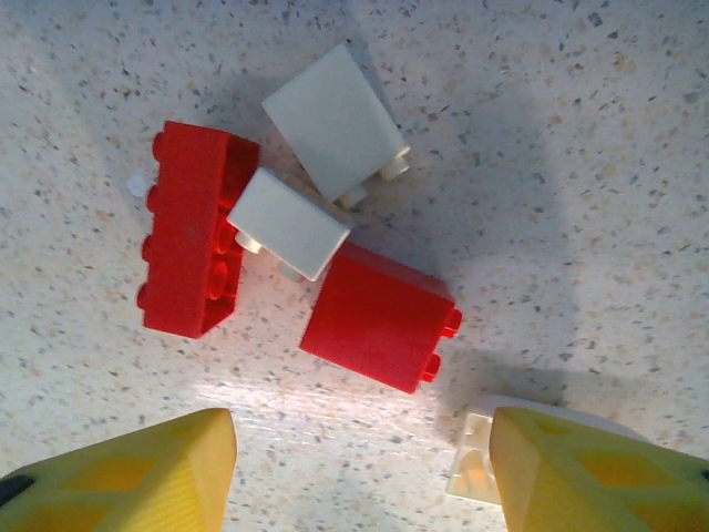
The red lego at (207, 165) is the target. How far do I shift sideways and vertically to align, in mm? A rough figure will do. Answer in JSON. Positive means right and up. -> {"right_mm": -44, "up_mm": 44}
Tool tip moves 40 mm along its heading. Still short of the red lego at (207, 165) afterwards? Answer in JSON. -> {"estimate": true}
